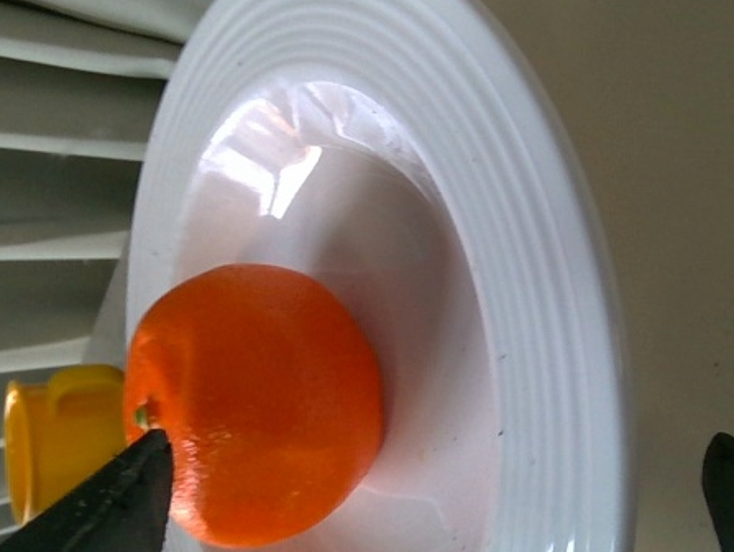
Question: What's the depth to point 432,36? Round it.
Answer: 12 cm from the camera.

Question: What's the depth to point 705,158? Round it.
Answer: 11 cm from the camera.

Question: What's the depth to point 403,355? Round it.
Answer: 17 cm from the camera.

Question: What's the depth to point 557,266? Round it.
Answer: 9 cm from the camera.

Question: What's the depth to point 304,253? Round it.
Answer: 20 cm from the camera.

